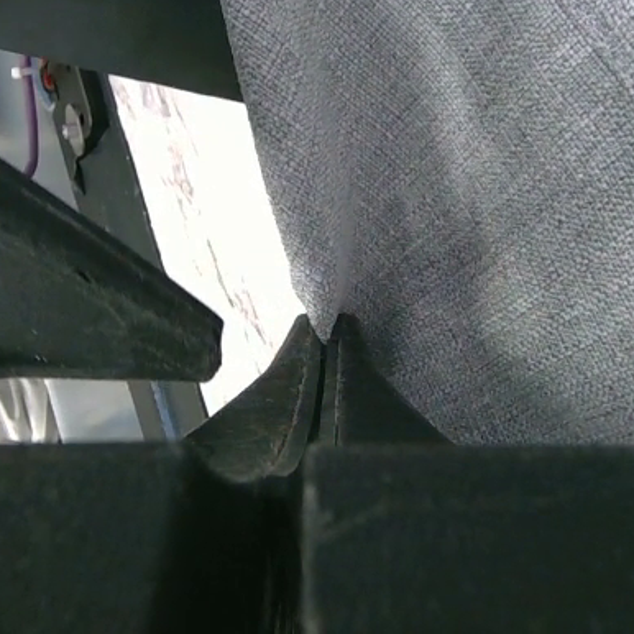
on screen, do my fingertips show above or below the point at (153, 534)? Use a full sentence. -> The fingertips appear above the point at (153, 534) in the image.
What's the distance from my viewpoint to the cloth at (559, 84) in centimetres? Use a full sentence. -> The range from the camera to the cloth at (559, 84) is 10.7 cm.
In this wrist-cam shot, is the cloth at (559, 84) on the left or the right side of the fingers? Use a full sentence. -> The cloth at (559, 84) lies to the gripper's right.
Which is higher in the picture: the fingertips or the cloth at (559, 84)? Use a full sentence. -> In the picture, the cloth at (559, 84) appears higher than the fingertips.
